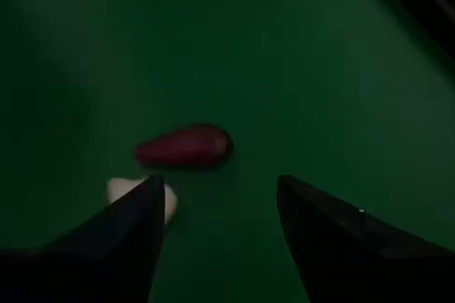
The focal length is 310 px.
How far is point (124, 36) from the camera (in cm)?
22.5
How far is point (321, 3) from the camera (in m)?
0.228
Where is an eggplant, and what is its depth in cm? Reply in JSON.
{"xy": [185, 145], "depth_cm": 17.4}
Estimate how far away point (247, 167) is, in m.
0.186
